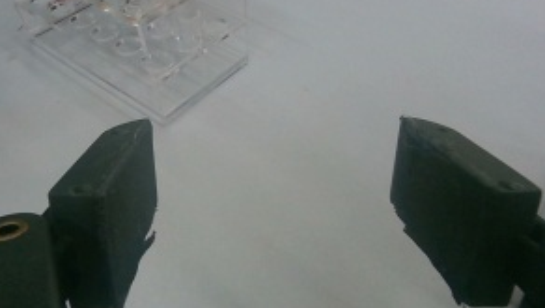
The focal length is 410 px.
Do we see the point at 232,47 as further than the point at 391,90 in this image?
Yes

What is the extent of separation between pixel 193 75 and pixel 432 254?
0.698 ft

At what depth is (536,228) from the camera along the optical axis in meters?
0.075

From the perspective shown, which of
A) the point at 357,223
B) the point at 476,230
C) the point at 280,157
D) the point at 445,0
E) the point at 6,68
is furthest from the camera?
the point at 445,0

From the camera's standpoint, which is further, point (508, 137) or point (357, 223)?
point (508, 137)

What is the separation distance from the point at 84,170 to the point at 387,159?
18.3 cm

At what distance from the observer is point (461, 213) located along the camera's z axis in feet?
0.263

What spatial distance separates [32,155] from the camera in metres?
0.227

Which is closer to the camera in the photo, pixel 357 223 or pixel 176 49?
pixel 357 223

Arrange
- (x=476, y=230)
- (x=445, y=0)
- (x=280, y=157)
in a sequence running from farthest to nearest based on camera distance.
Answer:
(x=445, y=0) → (x=280, y=157) → (x=476, y=230)

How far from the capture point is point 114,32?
252mm

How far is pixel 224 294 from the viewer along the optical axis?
0.179 metres

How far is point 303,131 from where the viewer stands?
0.243 m

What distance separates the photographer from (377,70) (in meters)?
0.280

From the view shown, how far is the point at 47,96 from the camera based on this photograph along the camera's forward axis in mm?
260

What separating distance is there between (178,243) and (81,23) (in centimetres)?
17.3

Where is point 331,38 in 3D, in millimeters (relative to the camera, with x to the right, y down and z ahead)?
(43, -86, 304)

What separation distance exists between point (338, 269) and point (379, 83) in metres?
0.136

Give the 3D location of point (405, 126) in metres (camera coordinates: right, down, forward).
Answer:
(0.031, -0.007, 0.098)

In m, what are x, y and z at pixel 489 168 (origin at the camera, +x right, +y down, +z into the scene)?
(0.041, 0.003, 0.078)

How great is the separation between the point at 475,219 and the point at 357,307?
114 mm

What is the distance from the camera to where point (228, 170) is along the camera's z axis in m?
0.223

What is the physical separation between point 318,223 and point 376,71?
0.415ft
